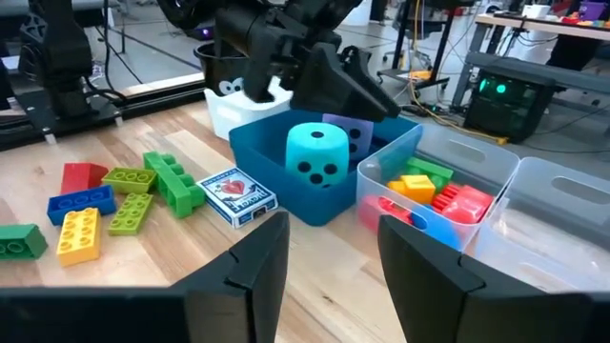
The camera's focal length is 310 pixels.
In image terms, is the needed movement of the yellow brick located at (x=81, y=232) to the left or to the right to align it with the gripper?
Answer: right
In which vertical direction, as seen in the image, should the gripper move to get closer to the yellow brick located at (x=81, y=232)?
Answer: down
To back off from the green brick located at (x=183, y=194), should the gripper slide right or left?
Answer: right
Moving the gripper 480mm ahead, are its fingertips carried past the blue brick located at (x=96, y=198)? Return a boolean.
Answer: True
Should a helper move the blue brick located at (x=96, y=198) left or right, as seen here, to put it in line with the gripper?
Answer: right
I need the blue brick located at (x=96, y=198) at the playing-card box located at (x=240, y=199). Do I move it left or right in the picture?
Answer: right
